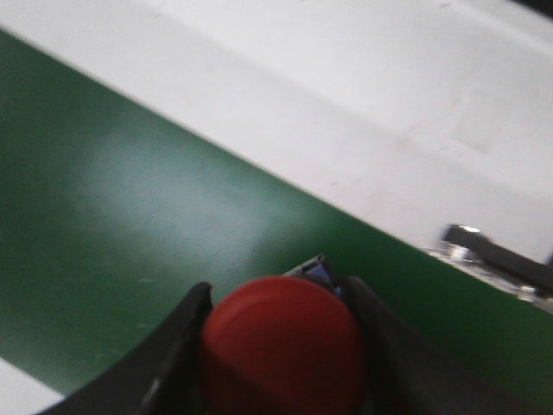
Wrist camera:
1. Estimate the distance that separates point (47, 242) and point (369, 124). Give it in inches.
8.5 inches
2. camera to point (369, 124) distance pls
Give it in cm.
29.9 centimetres
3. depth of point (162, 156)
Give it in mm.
233 millimetres
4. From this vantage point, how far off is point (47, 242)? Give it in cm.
23.0 centimetres
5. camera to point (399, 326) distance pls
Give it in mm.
87 millimetres
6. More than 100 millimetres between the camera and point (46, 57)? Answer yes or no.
yes
